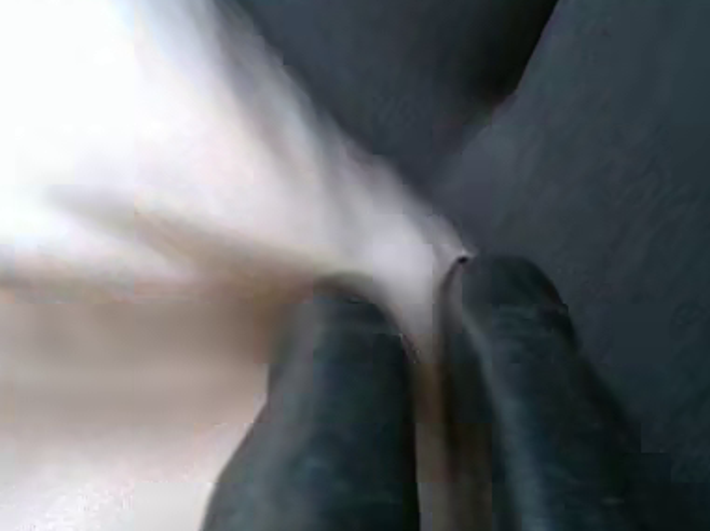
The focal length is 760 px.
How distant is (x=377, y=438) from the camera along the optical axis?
2.40 inches

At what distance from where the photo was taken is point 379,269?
108 mm

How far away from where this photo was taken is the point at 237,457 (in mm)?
64

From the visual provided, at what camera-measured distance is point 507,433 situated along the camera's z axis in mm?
62

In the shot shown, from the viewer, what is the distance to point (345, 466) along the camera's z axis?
5.8cm
